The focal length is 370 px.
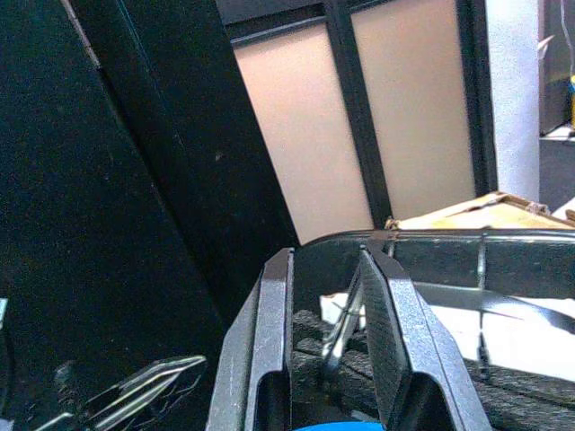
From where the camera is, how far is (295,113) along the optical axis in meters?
0.796

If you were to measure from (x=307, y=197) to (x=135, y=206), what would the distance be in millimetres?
513

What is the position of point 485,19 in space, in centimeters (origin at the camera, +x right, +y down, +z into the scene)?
(50.5, -48.0, 90.6)

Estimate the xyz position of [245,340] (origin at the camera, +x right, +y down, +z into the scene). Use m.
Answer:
(-0.008, 0.026, 0.074)

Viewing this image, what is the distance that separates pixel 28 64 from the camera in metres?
0.307

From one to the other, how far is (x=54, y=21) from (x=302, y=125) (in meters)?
0.551

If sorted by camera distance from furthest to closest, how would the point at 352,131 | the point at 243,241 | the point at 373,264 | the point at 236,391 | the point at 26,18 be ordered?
the point at 352,131
the point at 243,241
the point at 26,18
the point at 373,264
the point at 236,391

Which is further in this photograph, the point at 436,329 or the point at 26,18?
the point at 26,18

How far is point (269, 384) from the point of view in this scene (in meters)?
0.067

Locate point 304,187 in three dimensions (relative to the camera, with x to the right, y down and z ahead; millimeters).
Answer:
(46, -55, 835)

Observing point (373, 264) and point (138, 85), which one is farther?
point (138, 85)

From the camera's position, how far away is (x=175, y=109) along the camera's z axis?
373 millimetres

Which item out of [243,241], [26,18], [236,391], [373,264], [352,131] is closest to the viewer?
[236,391]

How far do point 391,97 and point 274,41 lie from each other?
0.317m

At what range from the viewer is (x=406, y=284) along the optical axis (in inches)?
3.40

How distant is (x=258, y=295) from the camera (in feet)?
0.277

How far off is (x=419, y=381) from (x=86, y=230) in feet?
1.188

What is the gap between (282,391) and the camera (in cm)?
6.9

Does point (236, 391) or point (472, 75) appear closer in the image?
point (236, 391)

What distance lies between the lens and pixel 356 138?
2.814 ft

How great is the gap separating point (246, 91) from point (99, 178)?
0.178 m

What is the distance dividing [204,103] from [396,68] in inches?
25.27

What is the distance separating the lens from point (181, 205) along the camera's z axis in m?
0.398
